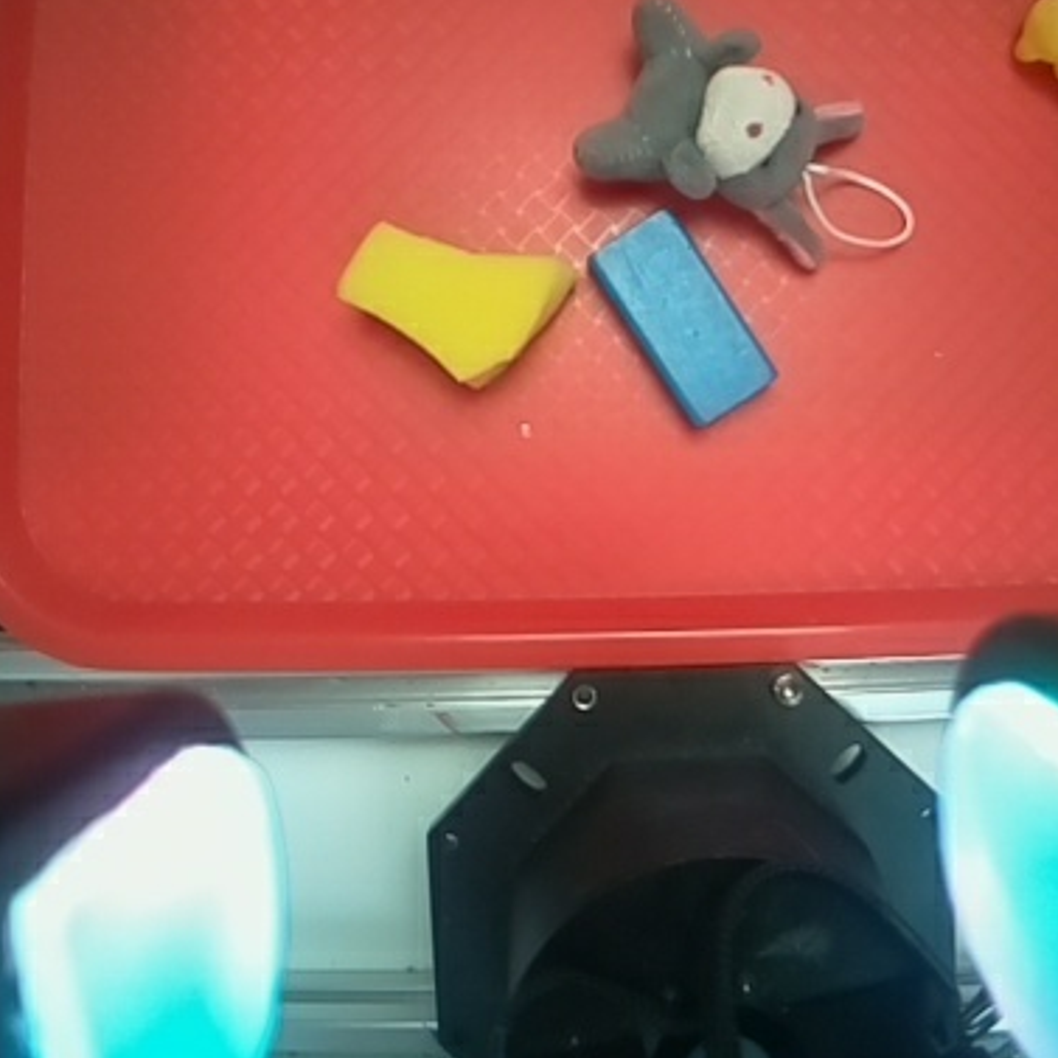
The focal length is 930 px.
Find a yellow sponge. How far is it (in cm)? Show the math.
Position in the image: (458, 298)
Edge pixels: (376, 225), (534, 336)
Size in the image = √((534 - 376)² + (336 - 225)²) = 193 px
True size ≈ 5.4 cm
Distance from the camera = focal length × true size / size in the image = 930 × 5.4 / 193 = 26.0 cm
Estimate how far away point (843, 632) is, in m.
0.27
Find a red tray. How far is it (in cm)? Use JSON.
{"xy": [273, 526], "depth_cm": 28.1}
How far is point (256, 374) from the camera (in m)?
0.28
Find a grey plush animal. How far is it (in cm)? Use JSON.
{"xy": [708, 124], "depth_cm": 25.8}
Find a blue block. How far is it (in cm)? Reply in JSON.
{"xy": [680, 318], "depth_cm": 27.1}
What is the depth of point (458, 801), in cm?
27.3
